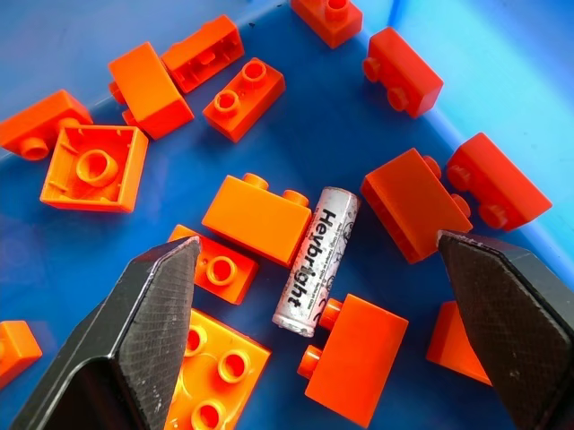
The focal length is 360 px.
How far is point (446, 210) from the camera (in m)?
0.12
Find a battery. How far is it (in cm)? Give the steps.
Position in the image: (316, 262)
Opposite edges: (291, 330), (346, 191)
Span in the image = √((346 − 291)² + (330 − 191)²) = 149 px
Real span ≈ 5.1 cm
Distance from the camera = focal length × real span ÷ span in the image = 360 × 5.1 ÷ 149 = 12.3 cm
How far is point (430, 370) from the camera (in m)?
0.12
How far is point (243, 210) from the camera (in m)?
0.12
